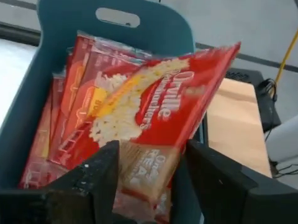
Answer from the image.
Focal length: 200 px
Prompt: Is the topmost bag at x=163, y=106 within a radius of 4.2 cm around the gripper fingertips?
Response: Yep

